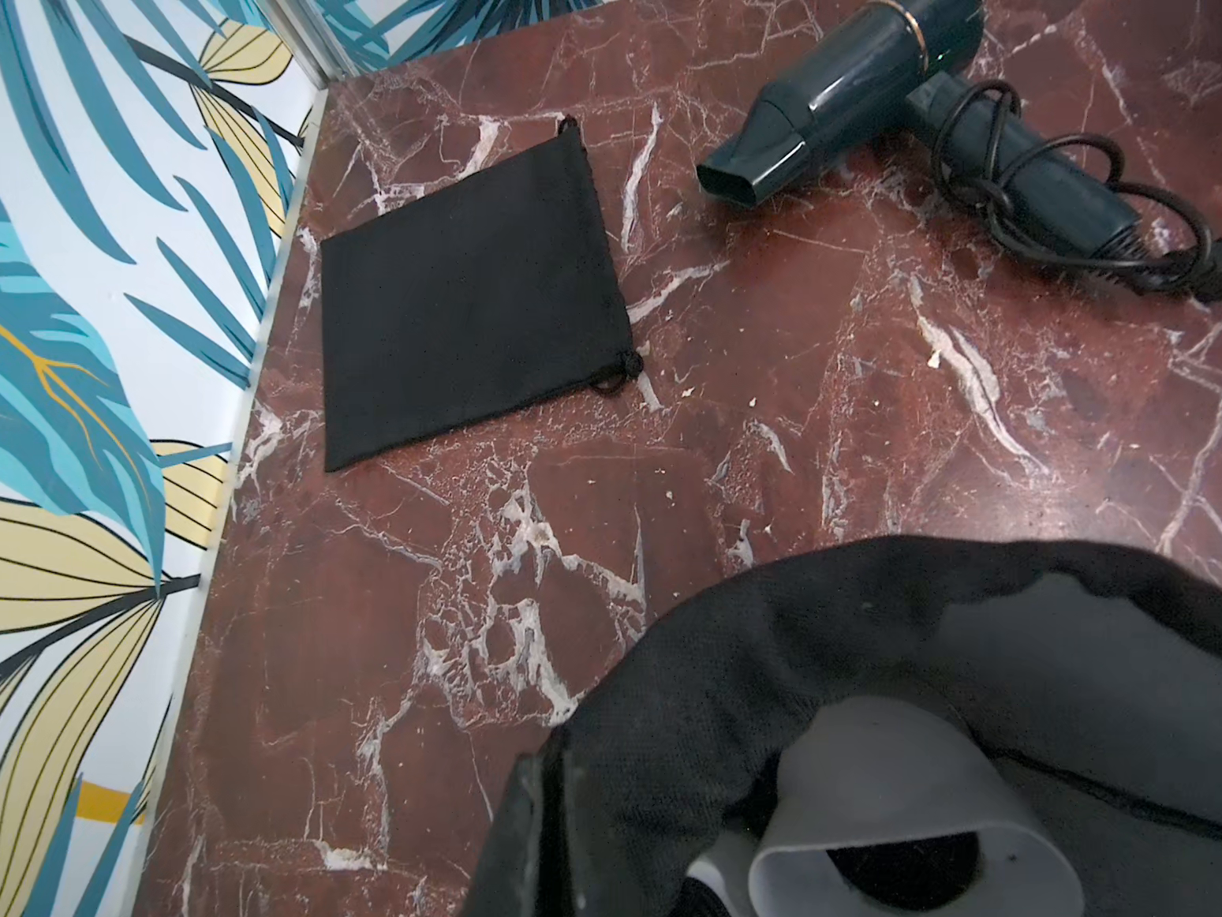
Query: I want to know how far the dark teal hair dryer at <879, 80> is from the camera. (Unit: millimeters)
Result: 310 mm
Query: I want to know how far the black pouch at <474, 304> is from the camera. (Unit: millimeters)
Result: 412 mm
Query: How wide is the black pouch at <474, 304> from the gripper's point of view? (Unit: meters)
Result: 0.244 m
